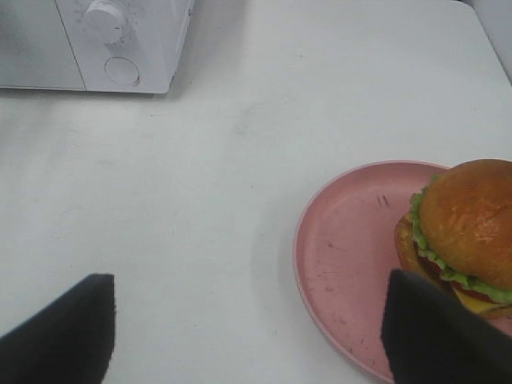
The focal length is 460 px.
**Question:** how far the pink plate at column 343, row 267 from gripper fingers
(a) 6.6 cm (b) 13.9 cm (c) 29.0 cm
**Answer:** (c) 29.0 cm

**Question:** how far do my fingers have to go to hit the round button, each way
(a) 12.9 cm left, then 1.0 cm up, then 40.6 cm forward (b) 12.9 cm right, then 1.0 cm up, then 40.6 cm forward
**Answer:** (a) 12.9 cm left, then 1.0 cm up, then 40.6 cm forward

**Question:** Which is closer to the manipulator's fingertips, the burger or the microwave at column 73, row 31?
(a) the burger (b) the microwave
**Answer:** (a) the burger

